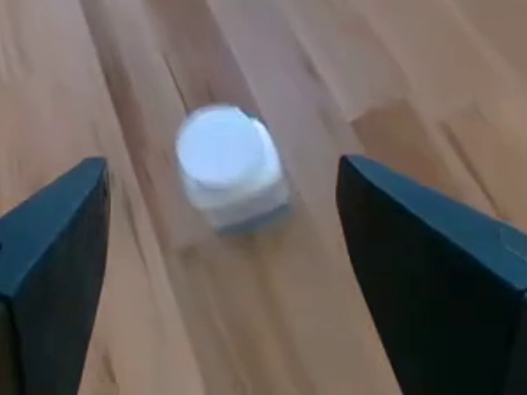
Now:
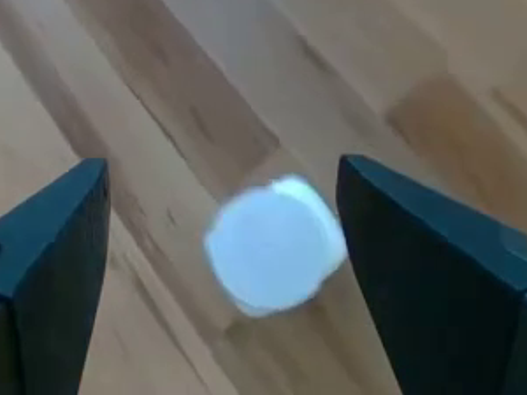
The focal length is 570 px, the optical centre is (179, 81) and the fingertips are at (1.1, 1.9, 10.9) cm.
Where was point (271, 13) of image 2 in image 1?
[286, 30]
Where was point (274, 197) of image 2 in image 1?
[233, 113]
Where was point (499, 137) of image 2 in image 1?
[436, 158]
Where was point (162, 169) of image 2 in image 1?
[170, 120]
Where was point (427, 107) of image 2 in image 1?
[385, 122]
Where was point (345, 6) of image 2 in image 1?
[344, 36]
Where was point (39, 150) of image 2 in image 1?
[85, 89]
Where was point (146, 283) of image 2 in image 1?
[132, 202]
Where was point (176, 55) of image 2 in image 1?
[206, 44]
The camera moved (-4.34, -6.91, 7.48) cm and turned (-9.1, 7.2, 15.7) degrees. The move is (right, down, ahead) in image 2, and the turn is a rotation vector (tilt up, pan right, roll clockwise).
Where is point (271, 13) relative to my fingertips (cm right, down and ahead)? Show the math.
Same point in image 1: (286, 30)
Lens distortion: small
Corrected for the turn = (286, 30) rotated by (9.1, -7.2, -15.7) degrees = (186, -79)
Disparity in y = -79 − 13 = -92 px
Pixels from centre = -79 − 81 = -160 px
Depth = (focal length × move down − pixels from centre × move ahead) / disparity = (570 × (-6.91) − (-160) × 7.48) / (-92) = (-3938.7 − (-1196.8)) / (-92) = -2741.9 / (-92) = 29.8 cm
Right of the camera = (x − centre x) × depth / focal length = (271 − 179) × 29.8 / 570 = 4.8 cm
Down from the camera = (y − centre y) × depth / focal length = (13 − 81) × 29.8 / 570 = -3.6 cm
From the fingertips = (right, down, depth) − fingertips = (4.8, -3.6, 29.8) − (1.1, 1.9, 10.9) = (3.7, -5.5, 18.9) cm
If I closed now, would that point be between the fingertips? no
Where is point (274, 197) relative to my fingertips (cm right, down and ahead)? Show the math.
Same point in image 1: (233, 113)
Lens distortion: small
Corrected for the turn = (233, 113) rotated by (9.1, -7.2, -15.7) degrees = (156, 17)
Disparity in y = 17 − 197 = -180 px
Pixels from centre = 17 − 81 = -64 px
Depth = (focal length × move down − pixels from centre × move ahead) / disparity = (570 × (-6.91) − (-64) × 7.48) / (-180) = (-3938.7 − (-478.72)) / (-180) = -3459.98 / (-180) = 19.2 cm
Right of the camera = (x − centre x) × depth / focal length = (274 − 179) × 19.2 / 570 = 3.2 cm
Down from the camera = (y − centre y) × depth / focal length = (197 − 81) × 19.2 / 570 = 3.9 cm
From the fingertips = (right, down, depth) − fingertips = (3.2, 3.9, 19.2) − (1.1, 1.9, 10.9) = (2.1, 2.0, 8.3) cm
If I closed now, would that point be between the fingertips? no
